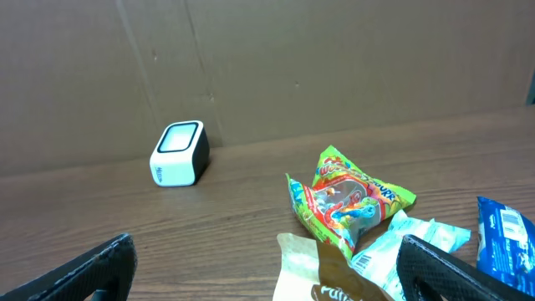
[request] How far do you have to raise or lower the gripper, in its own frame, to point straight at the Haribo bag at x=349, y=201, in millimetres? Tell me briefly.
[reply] You'd move 117 mm down.
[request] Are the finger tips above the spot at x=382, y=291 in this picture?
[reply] Yes.
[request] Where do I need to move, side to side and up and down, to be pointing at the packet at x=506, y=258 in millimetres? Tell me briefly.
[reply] The offset is 215 mm right and 118 mm down.
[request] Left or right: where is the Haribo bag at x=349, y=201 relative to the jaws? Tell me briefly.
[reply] It's right for the Haribo bag at x=349, y=201.
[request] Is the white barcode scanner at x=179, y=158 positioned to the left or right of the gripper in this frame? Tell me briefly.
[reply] left
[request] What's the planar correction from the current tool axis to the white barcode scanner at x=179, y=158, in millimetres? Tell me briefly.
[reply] Move 161 mm left and 152 mm down.
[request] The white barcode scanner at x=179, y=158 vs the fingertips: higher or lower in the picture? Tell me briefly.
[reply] In the picture, the white barcode scanner at x=179, y=158 appears higher than the fingertips.
